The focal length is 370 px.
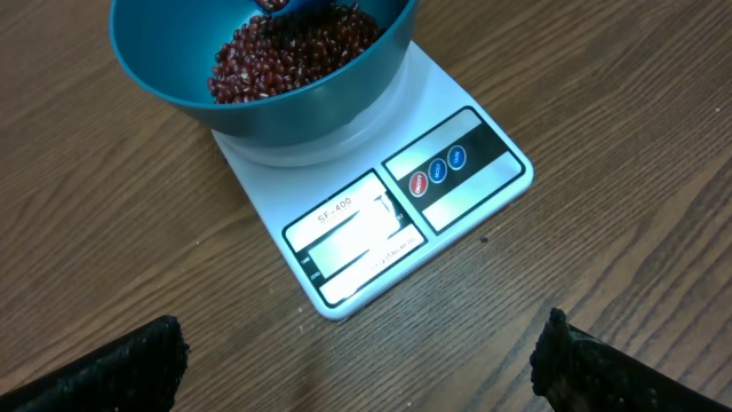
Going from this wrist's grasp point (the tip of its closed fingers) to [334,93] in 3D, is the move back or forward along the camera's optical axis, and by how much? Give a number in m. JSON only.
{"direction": "forward", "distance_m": 0.071}

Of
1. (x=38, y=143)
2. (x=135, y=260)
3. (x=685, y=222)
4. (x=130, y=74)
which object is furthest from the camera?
(x=38, y=143)

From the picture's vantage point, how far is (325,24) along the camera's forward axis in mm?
243

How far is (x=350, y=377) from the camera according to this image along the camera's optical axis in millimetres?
206

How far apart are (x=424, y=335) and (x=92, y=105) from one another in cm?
33.1

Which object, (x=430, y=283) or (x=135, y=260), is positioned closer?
(x=430, y=283)

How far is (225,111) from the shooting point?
160mm

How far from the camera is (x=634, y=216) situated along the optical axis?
216mm

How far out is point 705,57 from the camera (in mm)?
247

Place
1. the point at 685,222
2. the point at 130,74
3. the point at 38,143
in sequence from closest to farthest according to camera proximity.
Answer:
the point at 130,74 < the point at 685,222 < the point at 38,143

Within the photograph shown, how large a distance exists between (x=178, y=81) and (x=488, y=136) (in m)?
0.191

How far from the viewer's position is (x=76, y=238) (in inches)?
10.54

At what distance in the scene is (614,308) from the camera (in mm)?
199

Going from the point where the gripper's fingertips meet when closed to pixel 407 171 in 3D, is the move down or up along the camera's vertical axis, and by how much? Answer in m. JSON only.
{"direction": "up", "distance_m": 0.056}

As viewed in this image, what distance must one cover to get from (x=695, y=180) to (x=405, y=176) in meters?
0.172

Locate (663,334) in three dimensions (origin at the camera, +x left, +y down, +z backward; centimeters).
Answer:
(-15.5, 6.6, -19.1)

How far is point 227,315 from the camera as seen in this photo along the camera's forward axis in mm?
229

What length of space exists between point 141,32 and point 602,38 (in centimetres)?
30.2

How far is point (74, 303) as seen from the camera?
24.8cm

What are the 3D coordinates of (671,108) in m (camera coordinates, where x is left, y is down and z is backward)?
(-0.197, -0.064, -0.237)

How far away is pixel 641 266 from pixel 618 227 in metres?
0.024

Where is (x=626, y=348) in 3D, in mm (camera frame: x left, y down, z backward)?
(-135, 74, -192)

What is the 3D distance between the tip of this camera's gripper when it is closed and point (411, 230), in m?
0.125

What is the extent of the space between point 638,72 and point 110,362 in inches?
12.56

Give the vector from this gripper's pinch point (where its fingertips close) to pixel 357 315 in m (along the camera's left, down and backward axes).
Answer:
(0.005, 0.030, -0.123)

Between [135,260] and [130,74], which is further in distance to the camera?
[135,260]
